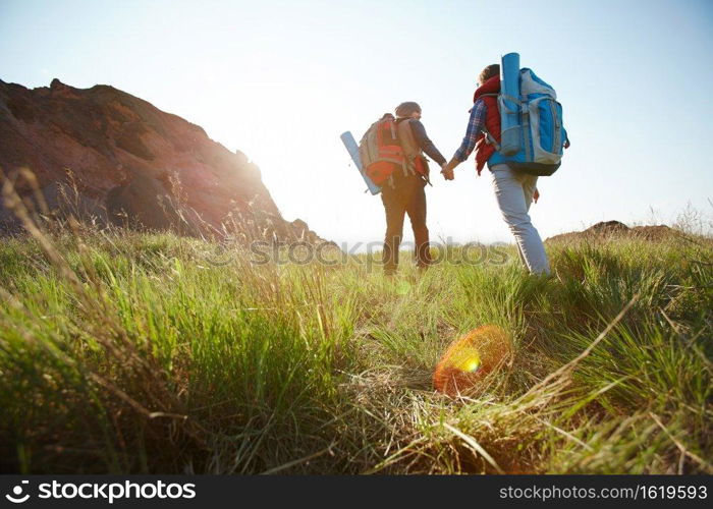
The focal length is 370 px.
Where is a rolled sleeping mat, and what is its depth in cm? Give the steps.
Location: (509, 105)
Opposite edges: (509, 53), (509, 155)
Size in pixels = 155 - 53 = 102 px
True size ≈ 68.1 cm
Distance = focal length * true size / size in pixels = 370 * 68.1 / 102 = 247.0 cm
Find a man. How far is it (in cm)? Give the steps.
Location: (502, 174)
Opposite edges: (480, 74), (537, 272)
Size in pixels = sqrt((537 - 480)^2 + (272 - 74)^2) = 206 px
True size ≈ 143.8 cm
Distance = focal length * true size / size in pixels = 370 * 143.8 / 206 = 258.3 cm
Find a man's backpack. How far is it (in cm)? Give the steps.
Location: (532, 128)
Opposite edges: (531, 69), (532, 174)
Size in pixels = sqrt((532 - 531)^2 + (174 - 69)^2) = 105 px
True size ≈ 69.1 cm
Distance = focal length * true size / size in pixels = 370 * 69.1 / 105 = 243.5 cm
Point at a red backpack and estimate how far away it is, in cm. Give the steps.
Location: (382, 150)
Opposite edges: (379, 184), (384, 113)
Size in pixels = sqrt((384 - 379)^2 + (184 - 113)^2) = 71 px
True size ≈ 70.2 cm
Distance = focal length * true size / size in pixels = 370 * 70.2 / 71 = 365.8 cm
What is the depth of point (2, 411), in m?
1.023
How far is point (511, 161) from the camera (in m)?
2.497
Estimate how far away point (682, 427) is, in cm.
111.3
